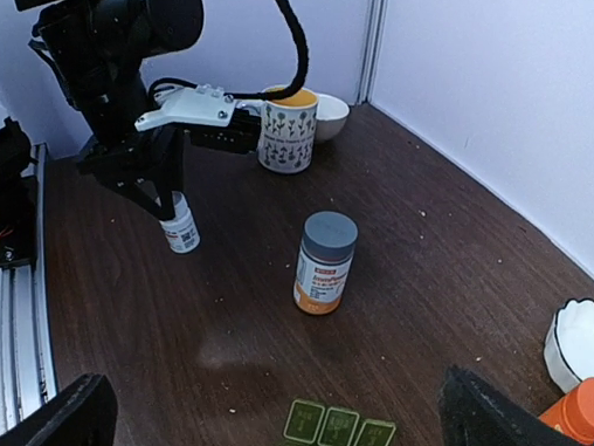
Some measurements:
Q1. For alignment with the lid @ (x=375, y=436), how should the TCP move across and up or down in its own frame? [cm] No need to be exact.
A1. 8 cm right, 20 cm down

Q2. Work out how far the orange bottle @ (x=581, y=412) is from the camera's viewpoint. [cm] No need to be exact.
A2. 21 cm

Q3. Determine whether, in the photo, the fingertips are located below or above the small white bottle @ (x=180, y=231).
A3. Below

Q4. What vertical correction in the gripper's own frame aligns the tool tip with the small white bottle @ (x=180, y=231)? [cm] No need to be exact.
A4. 10 cm down

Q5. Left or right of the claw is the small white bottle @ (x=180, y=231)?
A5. Left

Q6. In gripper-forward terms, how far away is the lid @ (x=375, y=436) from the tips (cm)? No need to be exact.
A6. 10 cm

